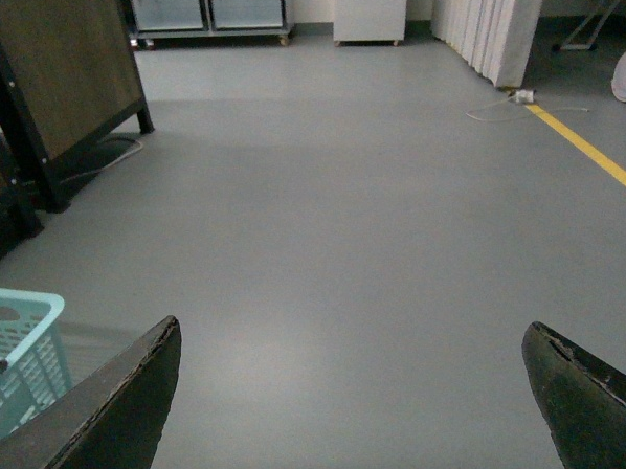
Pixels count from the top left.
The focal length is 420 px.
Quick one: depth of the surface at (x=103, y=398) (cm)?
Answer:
7.0 centimetres.
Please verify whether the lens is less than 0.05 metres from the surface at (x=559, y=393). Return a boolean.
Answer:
False
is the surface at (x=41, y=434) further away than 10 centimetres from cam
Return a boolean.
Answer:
False
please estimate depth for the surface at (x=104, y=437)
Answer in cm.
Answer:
6.8 centimetres.
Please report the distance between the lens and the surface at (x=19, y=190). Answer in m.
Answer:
1.096 metres.
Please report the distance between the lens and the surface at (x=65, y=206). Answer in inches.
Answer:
49.4 inches.
